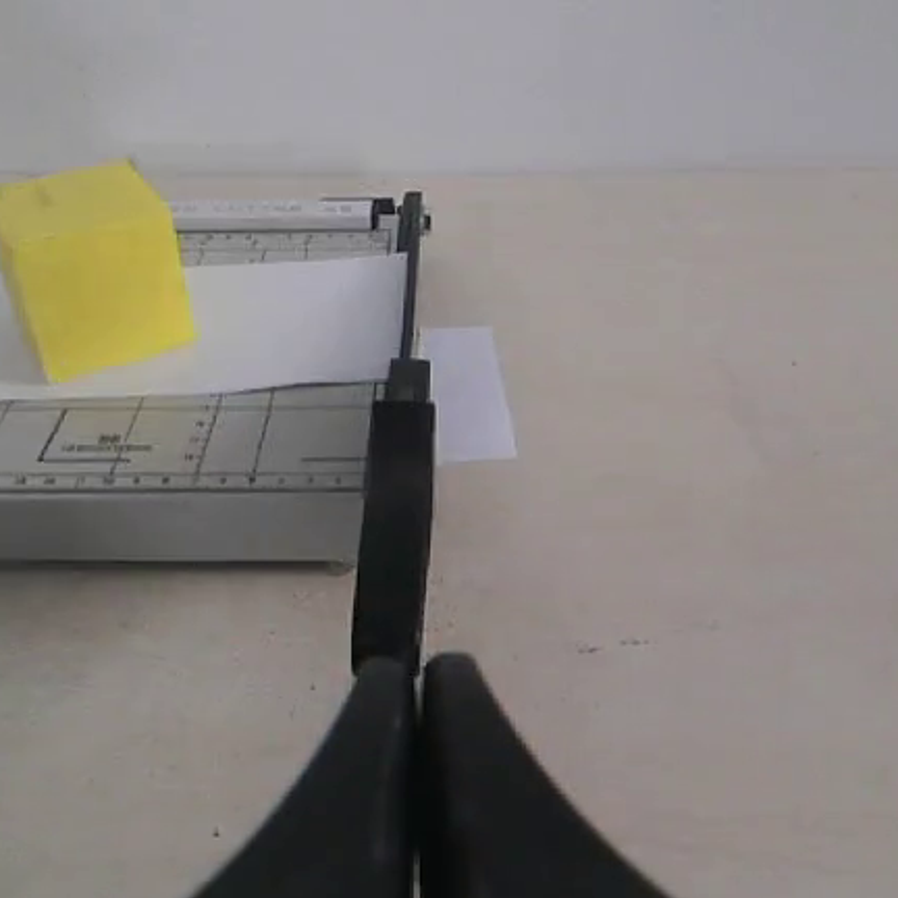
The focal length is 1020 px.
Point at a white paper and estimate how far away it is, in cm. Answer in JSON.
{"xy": [474, 427], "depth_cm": 43.9}
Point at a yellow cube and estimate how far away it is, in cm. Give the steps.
Location: (86, 238)
Edge pixels: (67, 173), (118, 363)
Size in the image = √((118 − 67)² + (363 − 173)²) = 197 px
True size ≈ 8.0 cm
Depth = focal length × true size / size in the image = 1020 × 8.0 / 197 = 41.4 cm
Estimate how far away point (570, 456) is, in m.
0.422
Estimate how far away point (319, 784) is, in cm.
8.7
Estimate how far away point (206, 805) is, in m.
0.299
